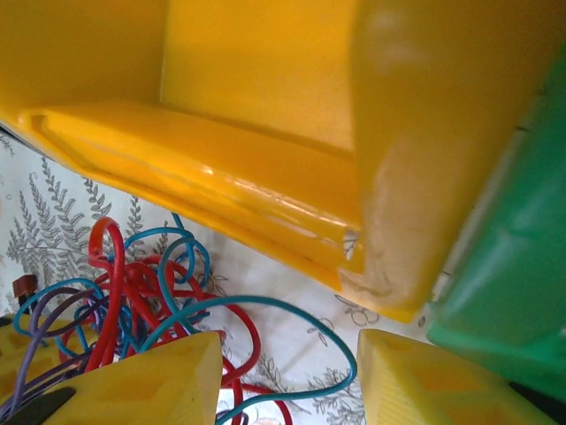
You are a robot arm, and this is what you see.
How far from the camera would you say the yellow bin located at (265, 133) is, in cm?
approximately 10.9 centimeters
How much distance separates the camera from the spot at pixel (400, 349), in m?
approximately 0.076 meters
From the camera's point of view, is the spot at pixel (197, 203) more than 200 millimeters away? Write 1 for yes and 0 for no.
0
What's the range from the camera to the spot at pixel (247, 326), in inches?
approximately 5.1 inches
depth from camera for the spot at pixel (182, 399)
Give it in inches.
approximately 2.4 inches
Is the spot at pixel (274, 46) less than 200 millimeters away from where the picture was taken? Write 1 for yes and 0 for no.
1
